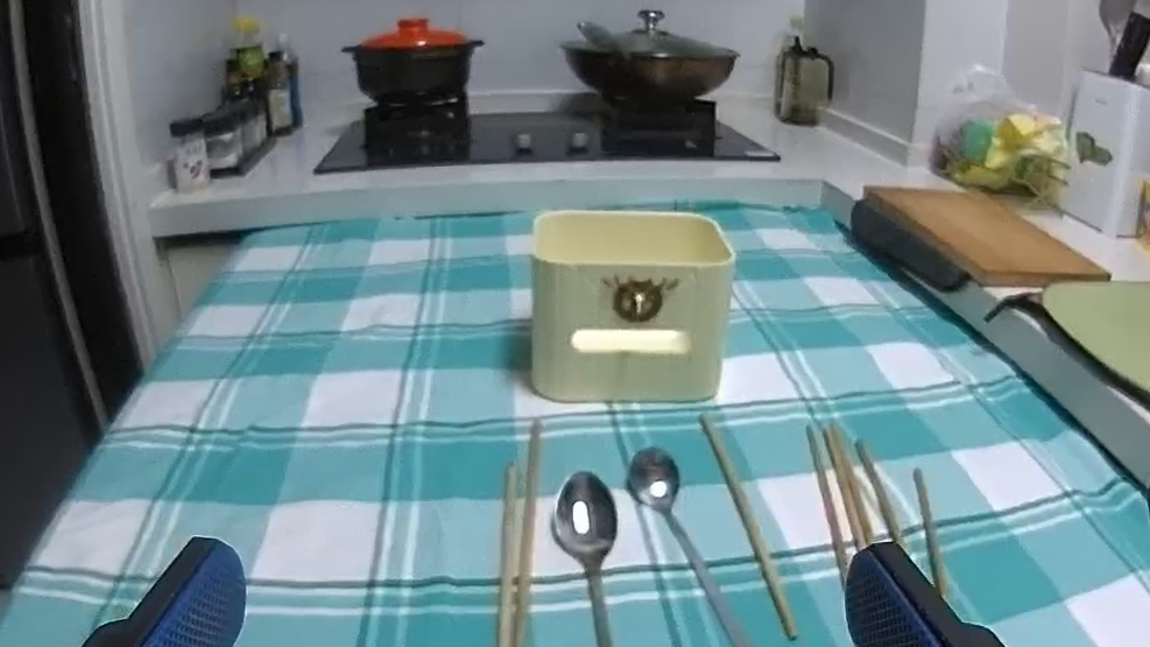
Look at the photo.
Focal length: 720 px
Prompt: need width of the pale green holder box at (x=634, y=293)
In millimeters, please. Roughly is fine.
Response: 154

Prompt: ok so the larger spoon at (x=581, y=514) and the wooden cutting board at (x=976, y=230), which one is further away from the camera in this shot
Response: wooden cutting board

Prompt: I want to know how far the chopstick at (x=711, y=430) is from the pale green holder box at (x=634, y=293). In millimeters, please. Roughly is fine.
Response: 124

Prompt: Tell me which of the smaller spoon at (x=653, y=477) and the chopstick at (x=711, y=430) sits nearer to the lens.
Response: smaller spoon

